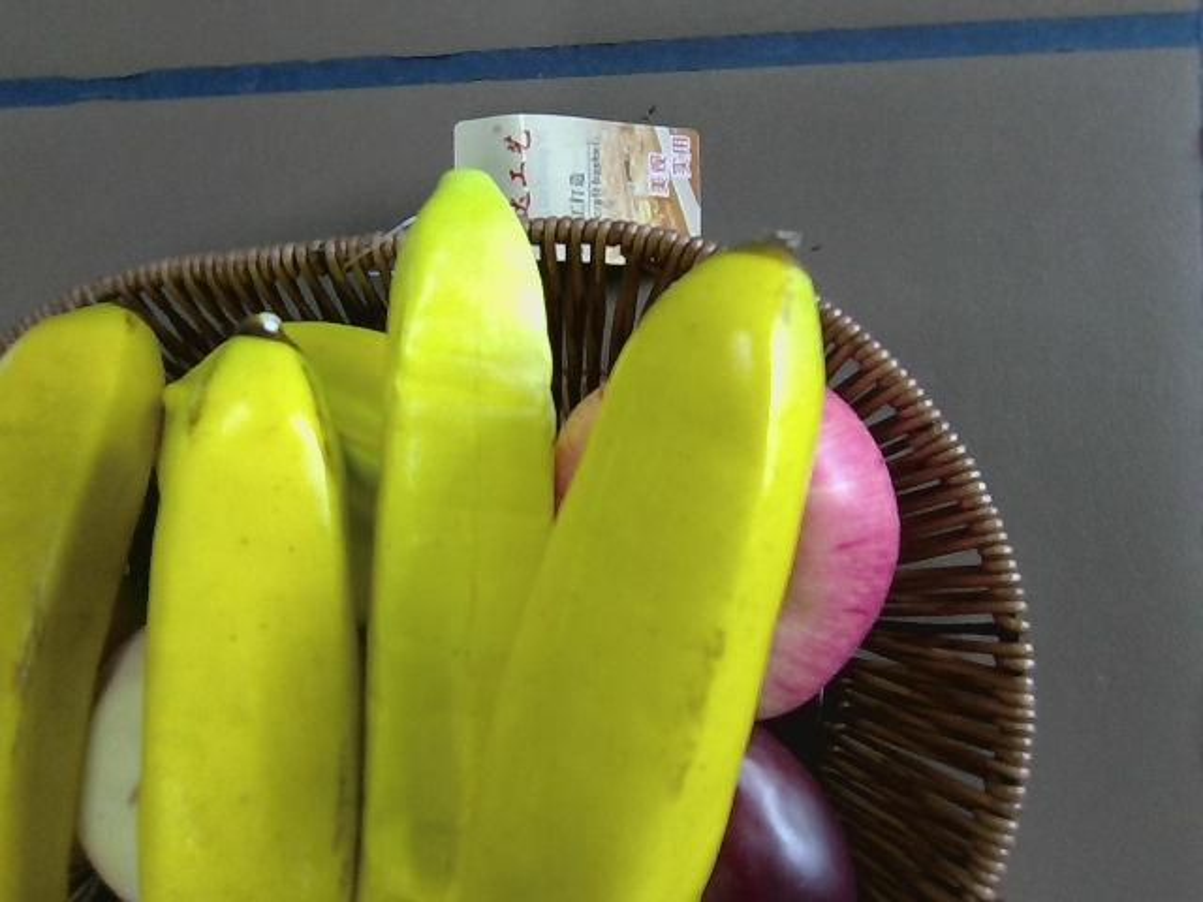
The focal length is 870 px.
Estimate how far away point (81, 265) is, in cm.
28.7
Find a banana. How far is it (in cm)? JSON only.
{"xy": [249, 807], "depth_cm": 15.4}
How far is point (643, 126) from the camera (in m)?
0.257
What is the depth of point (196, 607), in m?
0.154
